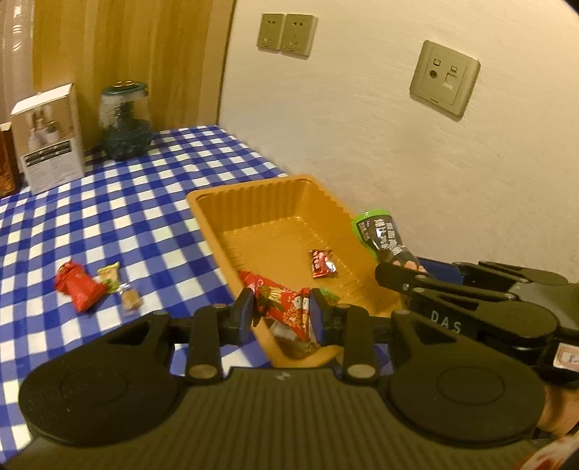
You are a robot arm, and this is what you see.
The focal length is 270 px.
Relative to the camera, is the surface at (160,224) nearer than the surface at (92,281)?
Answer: no
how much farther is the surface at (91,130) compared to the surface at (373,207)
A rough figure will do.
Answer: 3 inches
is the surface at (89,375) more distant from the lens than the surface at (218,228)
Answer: no
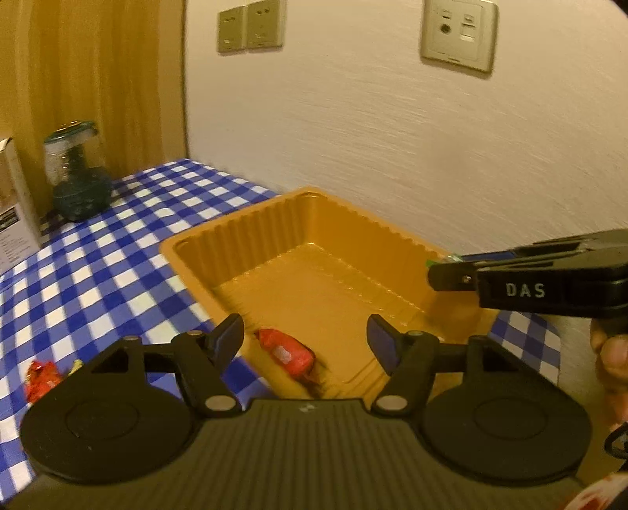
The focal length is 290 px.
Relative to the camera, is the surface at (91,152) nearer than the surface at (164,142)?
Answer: yes
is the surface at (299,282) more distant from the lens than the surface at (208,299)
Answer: yes
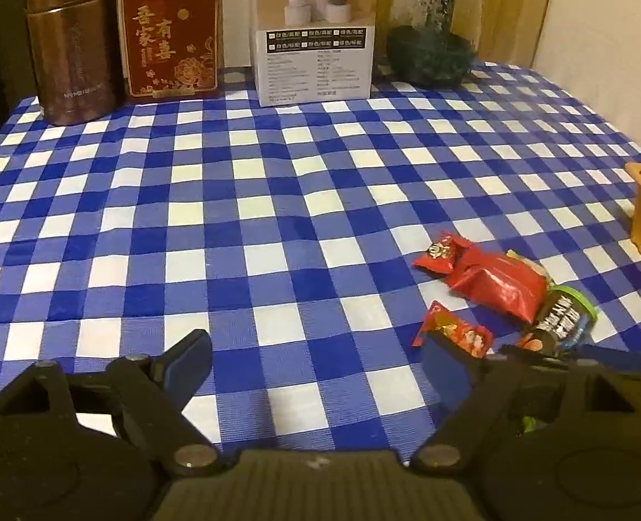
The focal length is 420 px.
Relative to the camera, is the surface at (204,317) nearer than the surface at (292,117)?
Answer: yes
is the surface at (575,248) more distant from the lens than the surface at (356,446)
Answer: yes
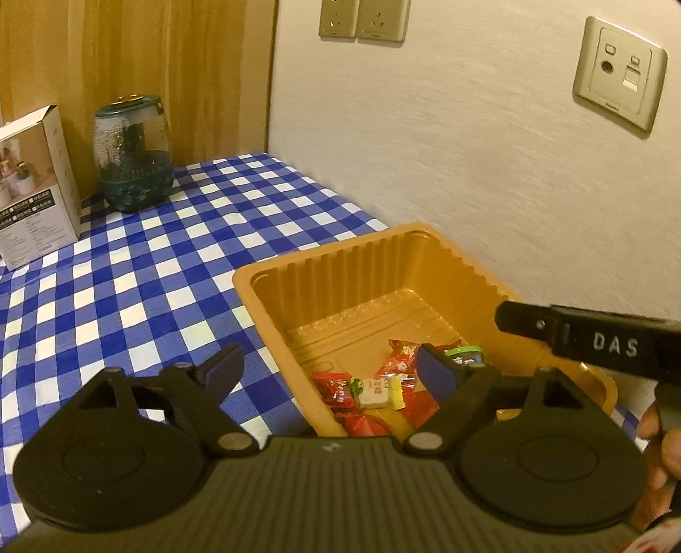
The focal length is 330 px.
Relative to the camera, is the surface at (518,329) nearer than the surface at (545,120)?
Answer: yes
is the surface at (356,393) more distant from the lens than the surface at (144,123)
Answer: no
